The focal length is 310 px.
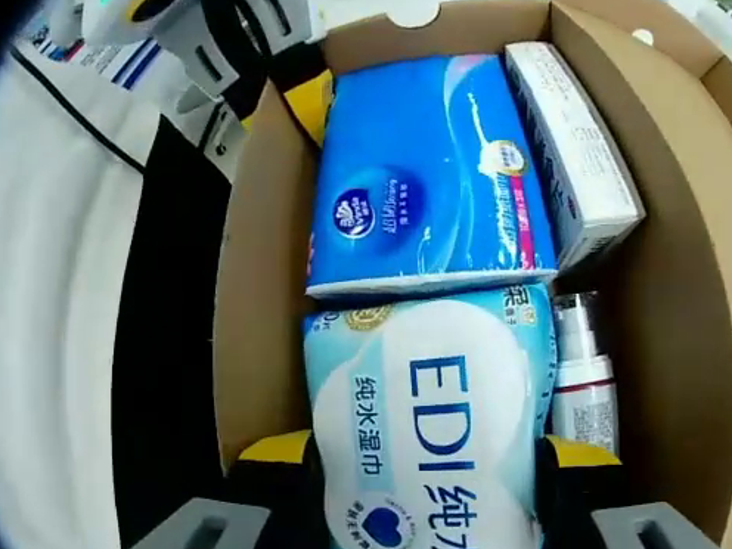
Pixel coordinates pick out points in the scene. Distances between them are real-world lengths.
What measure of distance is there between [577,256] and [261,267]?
12.9cm

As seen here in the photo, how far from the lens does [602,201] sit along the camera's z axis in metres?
0.083

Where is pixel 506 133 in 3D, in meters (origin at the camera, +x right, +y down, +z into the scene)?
(0.056, -0.061, 0.111)

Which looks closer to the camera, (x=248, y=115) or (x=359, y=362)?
(x=359, y=362)

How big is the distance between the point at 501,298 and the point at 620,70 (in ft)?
0.351

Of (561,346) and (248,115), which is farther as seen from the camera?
(248,115)

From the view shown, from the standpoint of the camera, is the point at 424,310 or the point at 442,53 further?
the point at 442,53

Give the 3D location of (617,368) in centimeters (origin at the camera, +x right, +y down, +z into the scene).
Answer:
(11.2, 4.1, 10.2)

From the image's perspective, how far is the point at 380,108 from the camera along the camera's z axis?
0.135m

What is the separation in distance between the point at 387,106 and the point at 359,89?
2.7 cm

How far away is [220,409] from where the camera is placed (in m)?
0.083

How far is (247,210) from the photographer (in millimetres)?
114

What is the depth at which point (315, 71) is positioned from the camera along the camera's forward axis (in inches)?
5.24

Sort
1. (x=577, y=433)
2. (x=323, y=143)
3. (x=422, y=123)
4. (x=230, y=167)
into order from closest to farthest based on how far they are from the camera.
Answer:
1. (x=577, y=433)
2. (x=422, y=123)
3. (x=323, y=143)
4. (x=230, y=167)

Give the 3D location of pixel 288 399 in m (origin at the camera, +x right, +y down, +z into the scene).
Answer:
(-0.033, 0.049, 0.116)

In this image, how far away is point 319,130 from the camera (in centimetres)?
15.8

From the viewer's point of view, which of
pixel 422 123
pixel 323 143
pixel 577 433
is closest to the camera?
pixel 577 433

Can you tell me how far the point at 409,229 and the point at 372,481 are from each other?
0.285ft

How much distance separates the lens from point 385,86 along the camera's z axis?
14.1cm

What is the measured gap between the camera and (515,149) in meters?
0.108

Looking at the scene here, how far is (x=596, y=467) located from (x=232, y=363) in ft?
0.386

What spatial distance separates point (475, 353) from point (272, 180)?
0.359ft

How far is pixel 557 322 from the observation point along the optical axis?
0.373 feet
